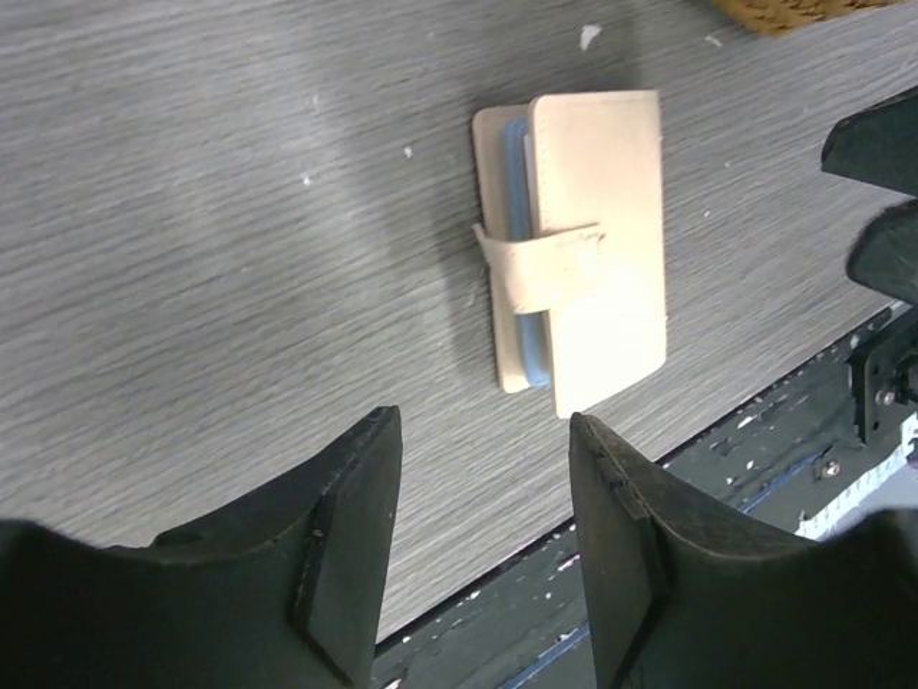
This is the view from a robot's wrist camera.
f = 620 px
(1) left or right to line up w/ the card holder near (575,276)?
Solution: right
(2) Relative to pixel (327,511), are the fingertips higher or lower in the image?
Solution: higher
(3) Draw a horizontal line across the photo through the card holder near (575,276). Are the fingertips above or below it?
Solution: below
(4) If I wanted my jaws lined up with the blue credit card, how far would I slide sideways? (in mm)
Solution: right: 15
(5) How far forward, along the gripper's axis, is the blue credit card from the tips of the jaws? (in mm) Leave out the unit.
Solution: 56
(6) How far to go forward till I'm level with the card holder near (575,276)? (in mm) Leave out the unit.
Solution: 61
